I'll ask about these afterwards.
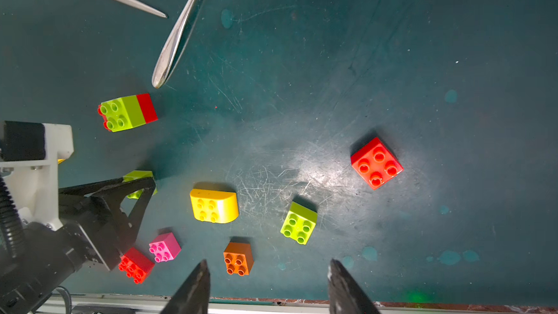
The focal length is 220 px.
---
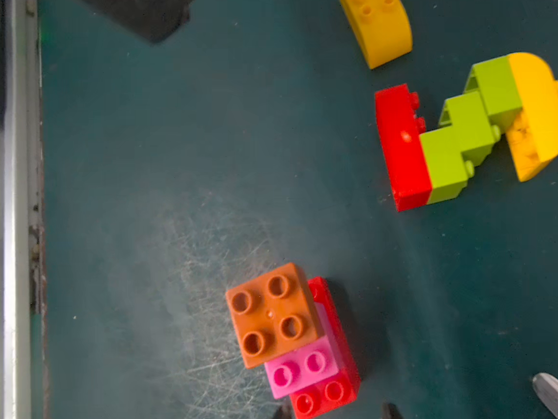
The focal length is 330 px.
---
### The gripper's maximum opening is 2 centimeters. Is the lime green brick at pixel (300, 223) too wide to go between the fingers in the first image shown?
Yes.

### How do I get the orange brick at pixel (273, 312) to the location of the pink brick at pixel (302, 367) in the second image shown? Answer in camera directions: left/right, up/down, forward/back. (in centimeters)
Right 1.1 centimeters, down 2.5 centimeters and forward 1.1 centimeters.

